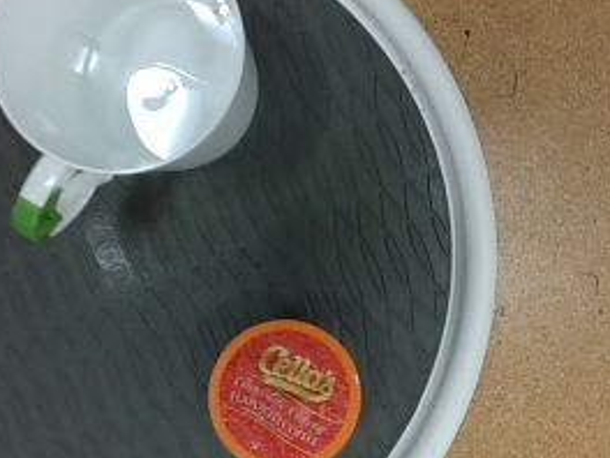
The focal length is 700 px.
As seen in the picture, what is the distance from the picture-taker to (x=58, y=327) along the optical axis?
0.283 meters

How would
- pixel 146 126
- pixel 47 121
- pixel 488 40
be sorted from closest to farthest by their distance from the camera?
pixel 47 121 < pixel 146 126 < pixel 488 40

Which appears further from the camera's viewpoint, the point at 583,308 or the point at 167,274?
the point at 583,308

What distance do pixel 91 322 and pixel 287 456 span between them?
0.326 feet

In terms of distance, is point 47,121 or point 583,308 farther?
point 583,308

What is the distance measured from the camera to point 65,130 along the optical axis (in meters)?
0.233

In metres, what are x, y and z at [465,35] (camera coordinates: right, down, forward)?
(0.103, -0.123, 0.451)

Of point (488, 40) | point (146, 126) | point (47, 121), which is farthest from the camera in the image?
point (488, 40)

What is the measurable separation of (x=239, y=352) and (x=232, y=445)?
0.100ft

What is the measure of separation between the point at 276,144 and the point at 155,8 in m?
0.067

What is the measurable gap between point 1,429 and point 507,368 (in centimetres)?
30.1

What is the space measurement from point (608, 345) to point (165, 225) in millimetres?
310

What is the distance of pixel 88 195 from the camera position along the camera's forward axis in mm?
243

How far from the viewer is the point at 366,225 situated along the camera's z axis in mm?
279

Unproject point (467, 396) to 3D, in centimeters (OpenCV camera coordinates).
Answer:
(6.1, 6.3, 26.7)

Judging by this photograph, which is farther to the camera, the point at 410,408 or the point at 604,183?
the point at 604,183

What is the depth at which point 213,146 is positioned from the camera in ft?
0.778

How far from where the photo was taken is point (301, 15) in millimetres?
278

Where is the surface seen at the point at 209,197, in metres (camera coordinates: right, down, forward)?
(-0.038, -0.012, 0.282)

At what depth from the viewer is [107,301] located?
0.283m

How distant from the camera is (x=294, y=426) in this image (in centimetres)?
23.6

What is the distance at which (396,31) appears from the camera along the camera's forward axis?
26.9 centimetres

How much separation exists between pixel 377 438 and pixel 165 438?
3.29 inches
